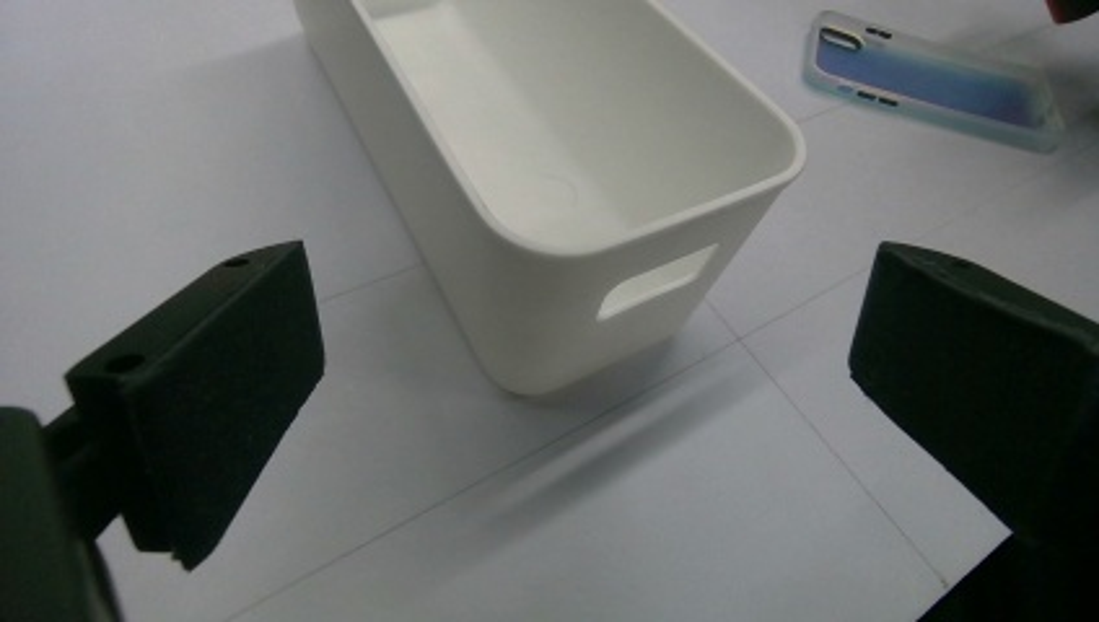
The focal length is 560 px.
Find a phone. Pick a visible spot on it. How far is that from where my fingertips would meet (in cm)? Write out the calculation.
Where the fingertips would meet: at (574, 286), depth ≈ 10.8 cm
Phone: at (874, 66), depth ≈ 35.4 cm
Ahead = object depth - fingertip depth = 35.4 - 10.8 = 24.6 cm
Right of the fingertips ≈ 20.1 cm
Down from the fingertips ≈ -15.1 cm
Total distance = √(ahead² + right² + down²) = √(24.6² + 20.1² + (-15.1)²) = 35.2 cm
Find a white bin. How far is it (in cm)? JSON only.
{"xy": [584, 156], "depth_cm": 26.9}
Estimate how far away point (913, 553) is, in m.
0.19
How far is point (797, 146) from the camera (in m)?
0.15
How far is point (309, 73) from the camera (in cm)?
29.8
